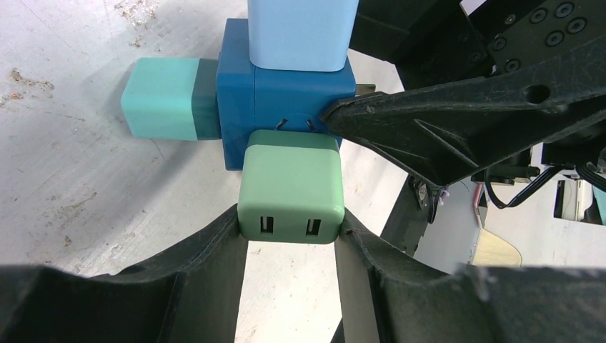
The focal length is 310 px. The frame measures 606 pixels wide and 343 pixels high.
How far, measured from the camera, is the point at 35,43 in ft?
0.45

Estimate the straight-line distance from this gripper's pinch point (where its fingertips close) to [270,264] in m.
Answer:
0.13

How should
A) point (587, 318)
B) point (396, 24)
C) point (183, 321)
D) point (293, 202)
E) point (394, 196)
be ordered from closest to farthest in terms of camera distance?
point (587, 318) → point (183, 321) → point (293, 202) → point (396, 24) → point (394, 196)

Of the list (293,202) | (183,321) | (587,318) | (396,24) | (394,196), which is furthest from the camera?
(394,196)

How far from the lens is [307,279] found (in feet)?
1.00

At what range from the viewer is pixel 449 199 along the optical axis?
0.65 meters

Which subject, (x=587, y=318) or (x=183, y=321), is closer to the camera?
(x=587, y=318)

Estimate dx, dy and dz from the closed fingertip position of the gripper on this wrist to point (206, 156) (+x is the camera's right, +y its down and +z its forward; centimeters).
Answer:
(-5.9, -3.0, 5.8)

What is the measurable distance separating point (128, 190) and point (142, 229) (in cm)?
2.4

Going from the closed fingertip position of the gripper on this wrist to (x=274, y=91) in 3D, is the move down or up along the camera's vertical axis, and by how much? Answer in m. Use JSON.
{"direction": "up", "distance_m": 0.053}

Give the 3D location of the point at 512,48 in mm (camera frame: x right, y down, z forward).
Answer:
(103, -62, 149)

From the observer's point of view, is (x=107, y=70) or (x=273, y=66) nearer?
(x=273, y=66)

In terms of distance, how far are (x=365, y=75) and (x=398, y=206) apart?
20.2cm

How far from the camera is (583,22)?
12.9cm

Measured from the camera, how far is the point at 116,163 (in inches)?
6.55

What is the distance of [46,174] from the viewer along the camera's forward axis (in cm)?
14.4

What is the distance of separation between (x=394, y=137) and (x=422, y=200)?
398 millimetres

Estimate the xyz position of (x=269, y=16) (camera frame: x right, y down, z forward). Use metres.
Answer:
(-0.012, -0.061, 0.118)

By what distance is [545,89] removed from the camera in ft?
0.39

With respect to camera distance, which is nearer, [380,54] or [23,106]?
[23,106]

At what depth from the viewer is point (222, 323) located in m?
0.10

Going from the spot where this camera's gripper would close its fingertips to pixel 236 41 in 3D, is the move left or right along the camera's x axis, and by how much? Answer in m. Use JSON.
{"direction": "left", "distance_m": 0.025}

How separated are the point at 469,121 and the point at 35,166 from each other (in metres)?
0.20

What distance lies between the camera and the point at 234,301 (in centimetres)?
11.6

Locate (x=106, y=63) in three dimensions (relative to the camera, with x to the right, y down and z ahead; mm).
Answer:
(-101, -58, 158)

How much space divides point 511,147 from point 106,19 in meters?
0.21

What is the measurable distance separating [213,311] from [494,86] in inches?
5.17
